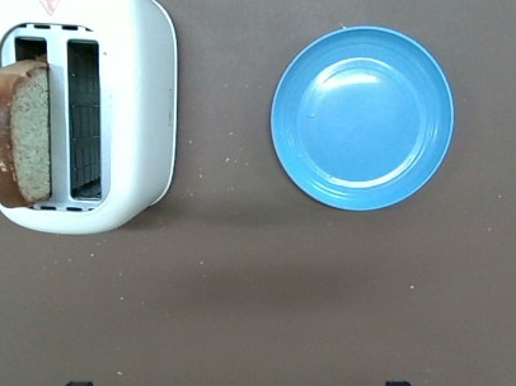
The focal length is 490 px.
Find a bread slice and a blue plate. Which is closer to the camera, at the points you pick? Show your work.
Bread slice: at (15, 123), depth ≈ 33.8 cm
Blue plate: at (362, 112), depth ≈ 54.7 cm
Depths: 33.8 < 54.7
Closer to the camera: bread slice
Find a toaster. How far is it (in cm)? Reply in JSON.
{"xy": [106, 38], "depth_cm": 38.4}
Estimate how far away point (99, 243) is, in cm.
58.3
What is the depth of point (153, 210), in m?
0.575
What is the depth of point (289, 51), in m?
0.540
